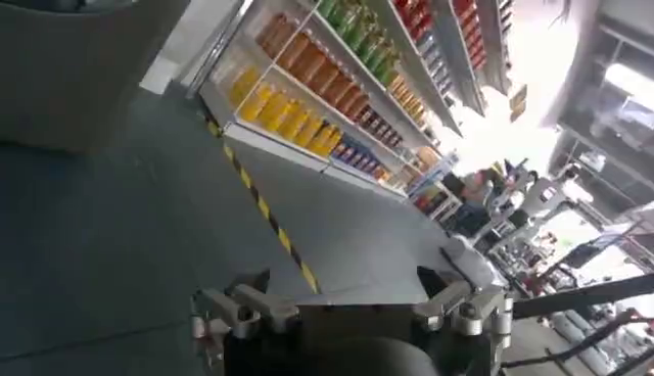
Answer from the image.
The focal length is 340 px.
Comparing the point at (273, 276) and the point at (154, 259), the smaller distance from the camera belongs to the point at (154, 259).
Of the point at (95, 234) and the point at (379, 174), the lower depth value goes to the point at (95, 234).
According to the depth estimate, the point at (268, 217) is 143.5 cm from the camera.
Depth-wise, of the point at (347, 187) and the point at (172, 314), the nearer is the point at (172, 314).
